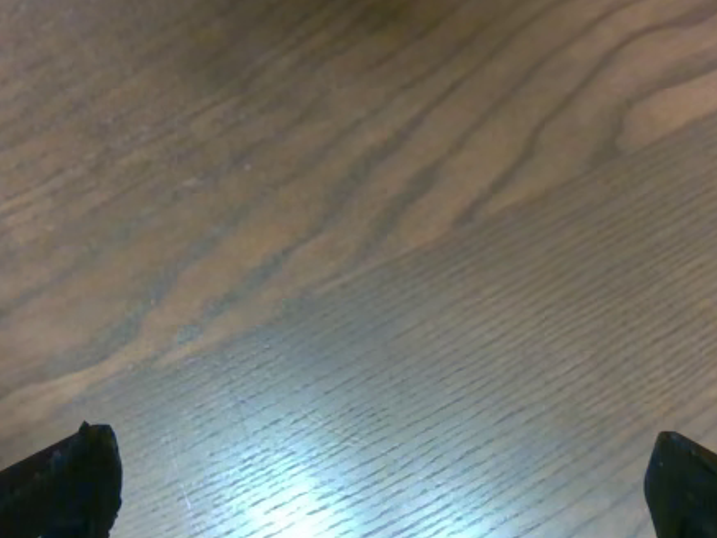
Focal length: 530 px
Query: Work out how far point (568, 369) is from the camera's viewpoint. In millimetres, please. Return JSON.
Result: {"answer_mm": 236}
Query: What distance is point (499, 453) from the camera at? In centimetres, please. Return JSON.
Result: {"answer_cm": 24.0}
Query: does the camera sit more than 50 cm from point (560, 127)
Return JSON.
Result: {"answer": false}
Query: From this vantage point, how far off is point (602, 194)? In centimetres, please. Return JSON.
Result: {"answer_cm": 22.8}
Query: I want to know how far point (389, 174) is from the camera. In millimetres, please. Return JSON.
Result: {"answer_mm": 226}
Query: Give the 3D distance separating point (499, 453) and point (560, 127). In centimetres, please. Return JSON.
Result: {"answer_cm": 14.8}
